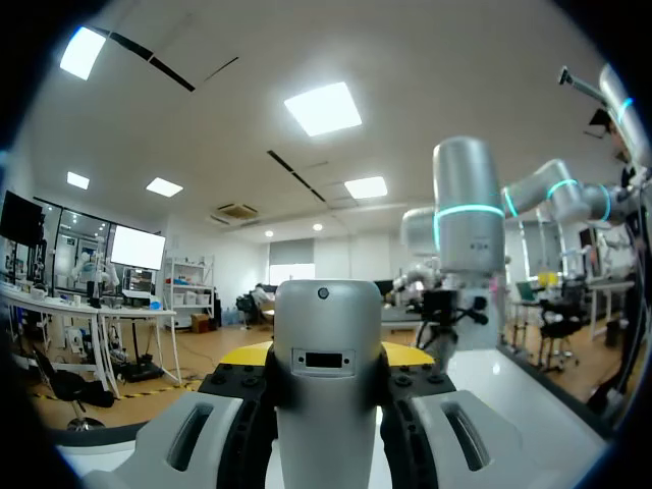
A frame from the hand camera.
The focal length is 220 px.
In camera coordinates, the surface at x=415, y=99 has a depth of 1.59 m.
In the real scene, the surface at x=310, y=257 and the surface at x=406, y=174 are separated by 3.29 m, point to point.
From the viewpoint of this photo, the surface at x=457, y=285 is 0.23 m away.
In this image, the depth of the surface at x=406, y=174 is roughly 3.02 m.
